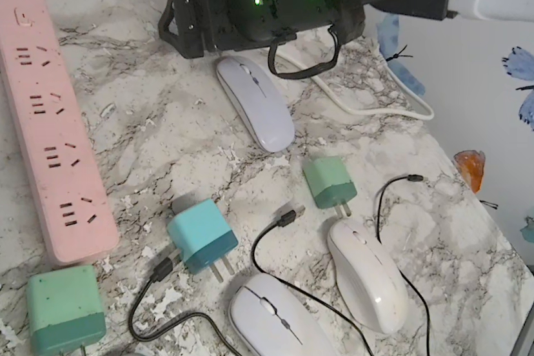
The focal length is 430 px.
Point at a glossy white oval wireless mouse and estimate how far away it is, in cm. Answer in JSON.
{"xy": [282, 333], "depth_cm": 34.2}
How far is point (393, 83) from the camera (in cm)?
65.6
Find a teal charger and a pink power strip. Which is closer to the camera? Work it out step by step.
Teal charger: pixel (200, 233), depth ≈ 34.4 cm
Pink power strip: pixel (67, 184), depth ≈ 30.9 cm
Comparison: 30.9 < 34.4
Closer: pink power strip
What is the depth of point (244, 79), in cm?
46.0
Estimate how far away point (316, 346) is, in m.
0.36
